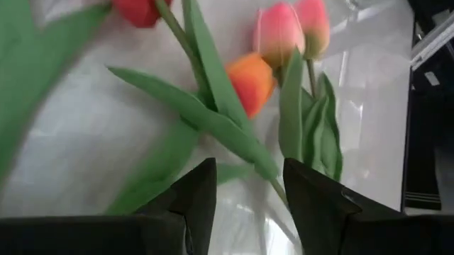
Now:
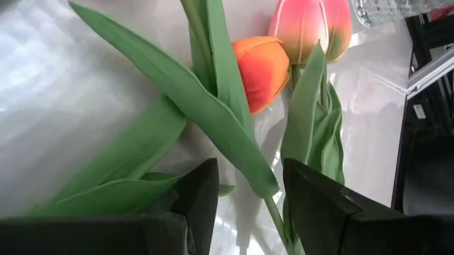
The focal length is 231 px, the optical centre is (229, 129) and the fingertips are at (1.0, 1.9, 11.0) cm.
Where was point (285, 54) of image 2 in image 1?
[268, 65]
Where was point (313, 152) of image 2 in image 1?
[306, 137]
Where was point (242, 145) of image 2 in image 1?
[244, 143]
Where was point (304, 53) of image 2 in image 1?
[285, 57]
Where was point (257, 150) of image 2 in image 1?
[257, 145]
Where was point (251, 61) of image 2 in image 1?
[241, 78]
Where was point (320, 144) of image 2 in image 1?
[313, 128]
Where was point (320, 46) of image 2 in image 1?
[297, 49]
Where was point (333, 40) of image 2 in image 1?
[310, 40]
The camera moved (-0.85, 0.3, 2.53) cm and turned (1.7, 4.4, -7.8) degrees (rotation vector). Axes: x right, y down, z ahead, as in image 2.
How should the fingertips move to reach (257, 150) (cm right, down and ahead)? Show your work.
Match in image 1: (257, 145)
Lens distortion: small
Without the rotation = (257, 145) rotated by (-1.7, -4.4, 7.8) degrees = (236, 154)
Shift in x = 236 − 257 = -21 px
Pixels from centre = 236 − 229 = 7 px
Depth = (focal length × move right − pixels from centre × move ahead) ÷ shift = (231 × (-0.85) − 7 × 2.53) ÷ (-21) = (-196.35 − 17.71) ÷ (-21) = -214.06 ÷ (-21) = 10.2 cm
Right of the camera = (x − centre x) × depth ÷ focal length = (257 − 229) × 10.2 ÷ 231 = 1.2 cm
Down from the camera = (y − centre y) × depth ÷ focal length = (150 − 129) × 10.2 ÷ 231 = 0.9 cm
Offset = (right, down, depth) − fingertips = (1.2, 0.9, 10.2) − (1.0, 1.9, 11.0) = (0.2, -1.0, -0.8) cm
Between the fingers? maybe
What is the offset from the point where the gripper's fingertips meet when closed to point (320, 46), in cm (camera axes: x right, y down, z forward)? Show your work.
Match in image 1: (297, 49)
Lens distortion: small
Without the rotation = (297, 49) rotated by (-1.7, -4.4, 7.8) degrees = (287, 67)
Shift in x = 287 − 320 = -33 px
Pixels from centre = 287 − 229 = 58 px
Depth = (focal length × move right − pixels from centre × move ahead) ÷ shift = (231 × (-0.85) − 58 × 2.53) ÷ (-33) = (-196.35 − 146.74) ÷ (-33) = -343.09 ÷ (-33) = 10.4 cm
Right of the camera = (x − centre x) × depth ÷ focal length = (320 − 229) × 10.4 ÷ 231 = 4.1 cm
Down from the camera = (y − centre y) × depth ÷ focal length = (46 − 129) × 10.4 ÷ 231 = -3.7 cm
Offset = (right, down, depth) − fingertips = (4.1, -3.7, 10.4) − (1.0, 1.9, 11.0) = (3.1, -5.6, -0.6) cm
Between the fingers? no
